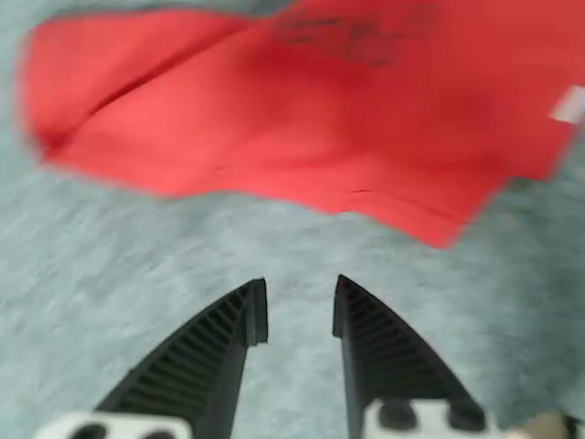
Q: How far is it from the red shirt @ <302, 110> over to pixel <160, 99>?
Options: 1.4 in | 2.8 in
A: 2.8 in
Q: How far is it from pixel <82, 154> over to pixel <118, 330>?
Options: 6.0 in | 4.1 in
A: 4.1 in
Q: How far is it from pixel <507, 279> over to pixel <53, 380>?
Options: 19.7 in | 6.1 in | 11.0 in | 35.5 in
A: 11.0 in
